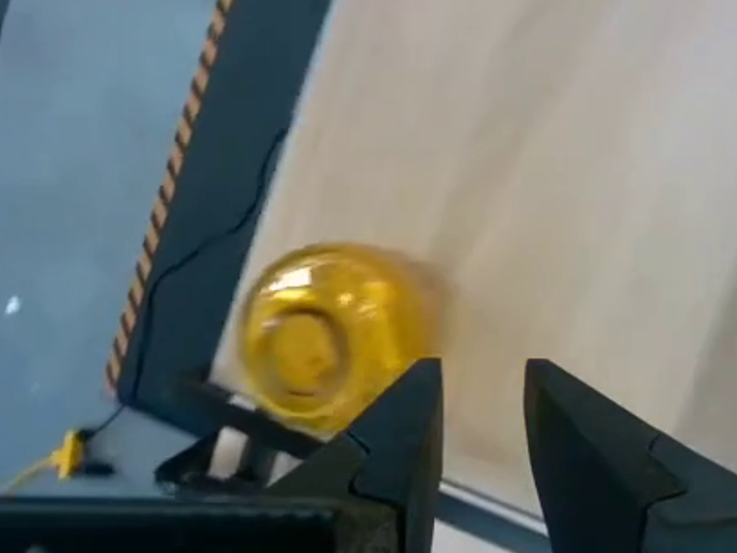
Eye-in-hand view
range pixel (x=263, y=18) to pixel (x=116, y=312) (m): 0.77
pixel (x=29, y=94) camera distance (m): 1.52
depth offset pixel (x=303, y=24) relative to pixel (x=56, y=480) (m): -0.20
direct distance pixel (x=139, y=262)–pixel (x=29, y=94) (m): 0.50
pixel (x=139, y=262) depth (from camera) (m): 1.44
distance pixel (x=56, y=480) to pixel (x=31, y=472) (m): 0.07
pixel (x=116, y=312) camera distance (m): 1.47
